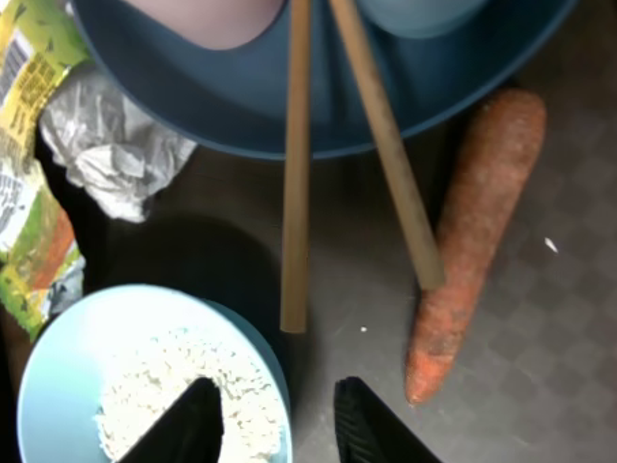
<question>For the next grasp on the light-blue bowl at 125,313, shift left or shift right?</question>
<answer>Left, no doubt.</answer>
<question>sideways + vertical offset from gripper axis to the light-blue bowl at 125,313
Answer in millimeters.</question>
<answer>You'd move 65 mm left and 42 mm down.</answer>
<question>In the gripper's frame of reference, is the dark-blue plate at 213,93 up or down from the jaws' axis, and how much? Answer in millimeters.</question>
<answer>You'd move 45 mm up.</answer>
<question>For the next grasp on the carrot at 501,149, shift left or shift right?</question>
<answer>Right, no doubt.</answer>
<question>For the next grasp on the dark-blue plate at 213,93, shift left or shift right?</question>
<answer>Left, no doubt.</answer>
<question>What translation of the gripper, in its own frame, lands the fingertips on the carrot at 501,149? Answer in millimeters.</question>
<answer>You'd move 81 mm right, 34 mm up and 84 mm forward.</answer>
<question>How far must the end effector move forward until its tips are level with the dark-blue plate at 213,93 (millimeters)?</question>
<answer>142 mm forward.</answer>
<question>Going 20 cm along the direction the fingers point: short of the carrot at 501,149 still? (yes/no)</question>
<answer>No</answer>
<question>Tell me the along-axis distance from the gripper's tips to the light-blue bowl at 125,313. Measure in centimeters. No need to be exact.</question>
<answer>Something like 9 cm.</answer>
